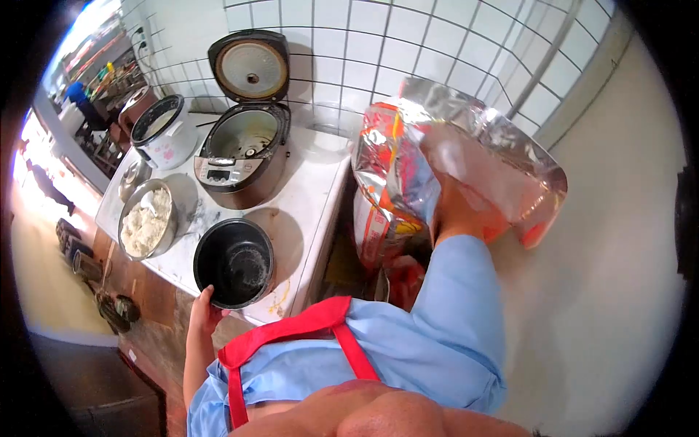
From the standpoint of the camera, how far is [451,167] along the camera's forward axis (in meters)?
0.541

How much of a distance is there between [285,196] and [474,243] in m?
0.511

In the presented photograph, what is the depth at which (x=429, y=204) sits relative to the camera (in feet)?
0.968

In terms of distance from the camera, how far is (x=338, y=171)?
2.239 ft

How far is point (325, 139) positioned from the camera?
706 mm

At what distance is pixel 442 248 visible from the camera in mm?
289

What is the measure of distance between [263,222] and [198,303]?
293mm

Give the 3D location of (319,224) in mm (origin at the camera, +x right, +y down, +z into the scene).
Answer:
(-87, 3, 613)

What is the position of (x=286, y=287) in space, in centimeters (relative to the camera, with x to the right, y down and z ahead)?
(-16.5, 16.3, 53.2)

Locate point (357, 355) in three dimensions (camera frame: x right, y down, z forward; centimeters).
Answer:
(0.6, 13.4, 19.7)

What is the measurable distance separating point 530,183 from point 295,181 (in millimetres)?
599

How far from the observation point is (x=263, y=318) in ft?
1.647

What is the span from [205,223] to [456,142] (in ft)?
2.425

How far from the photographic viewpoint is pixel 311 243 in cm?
58.8

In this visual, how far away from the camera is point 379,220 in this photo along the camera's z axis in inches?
28.08

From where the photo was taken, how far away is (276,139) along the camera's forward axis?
0.523 meters
